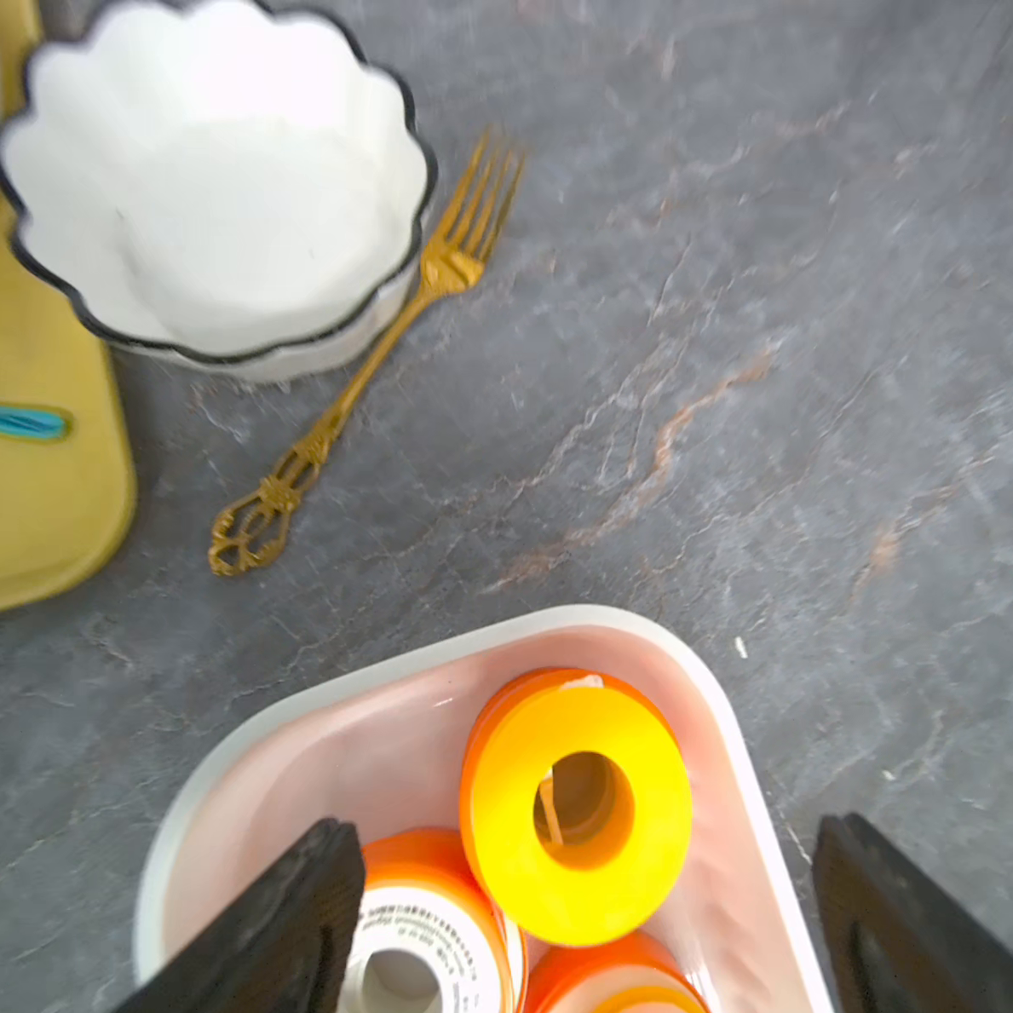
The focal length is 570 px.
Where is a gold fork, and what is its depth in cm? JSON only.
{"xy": [375, 354], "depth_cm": 23.6}
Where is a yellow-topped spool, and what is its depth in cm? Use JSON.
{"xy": [509, 850], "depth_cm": 14.7}
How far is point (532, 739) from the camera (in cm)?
15.4
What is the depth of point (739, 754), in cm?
17.4
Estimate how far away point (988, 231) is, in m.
0.32
